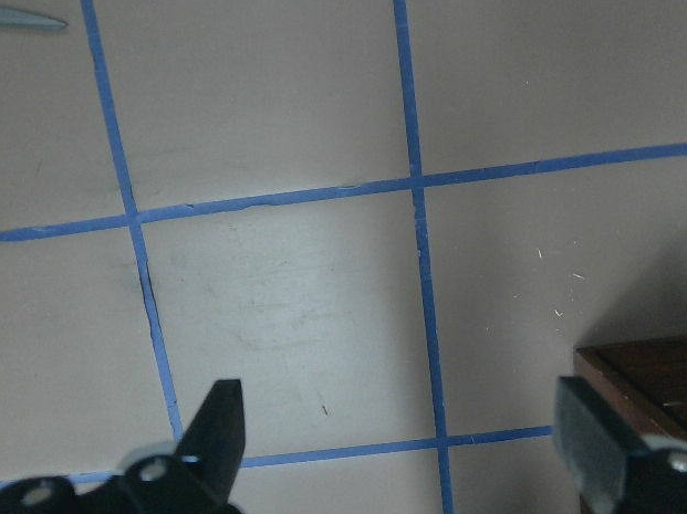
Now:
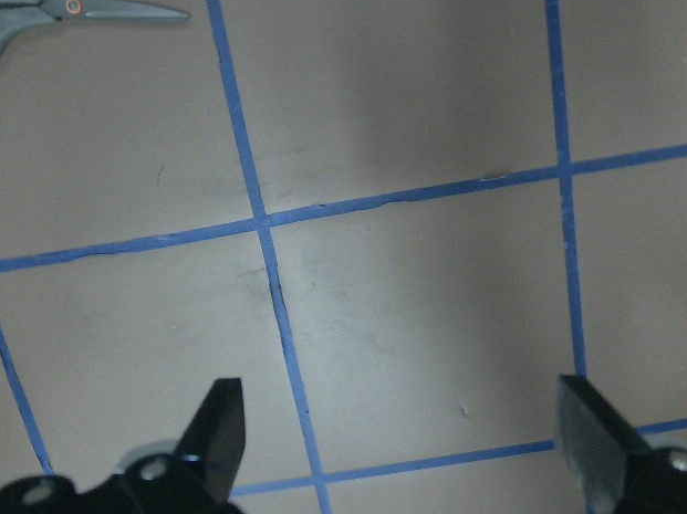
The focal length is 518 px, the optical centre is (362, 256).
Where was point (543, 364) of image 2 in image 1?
[402, 367]
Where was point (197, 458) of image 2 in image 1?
on the gripper
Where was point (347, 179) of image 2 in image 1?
[213, 181]
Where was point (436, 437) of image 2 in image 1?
[301, 434]
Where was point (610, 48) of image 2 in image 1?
[456, 70]
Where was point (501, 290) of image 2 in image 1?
[360, 293]
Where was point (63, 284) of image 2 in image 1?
out of view
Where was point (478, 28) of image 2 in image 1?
[333, 47]
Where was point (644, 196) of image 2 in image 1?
[493, 210]
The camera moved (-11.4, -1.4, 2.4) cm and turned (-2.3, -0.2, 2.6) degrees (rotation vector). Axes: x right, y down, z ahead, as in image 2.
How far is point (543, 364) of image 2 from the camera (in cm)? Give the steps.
In image 1: (402, 367)
Lens distortion: small
Corrected for the turn = (402, 367) rotated by (2.3, 0.2, -2.6) degrees = (408, 344)
Shift in x = 408 - 543 = -135 px
Pixels from centre = 408 - 362 = 46 px
Depth = (focal length × move right - pixels from centre × move ahead) / shift = (518 × (-11.4) - 46 × 2.4) / (-135) = (-5905.2 - 110.4) / (-135) = -6015.6 / (-135) = 44.6 cm
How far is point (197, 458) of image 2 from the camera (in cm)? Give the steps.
In image 1: it moves with the camera, so can't triangulate
Depth ≈ 10.2 cm
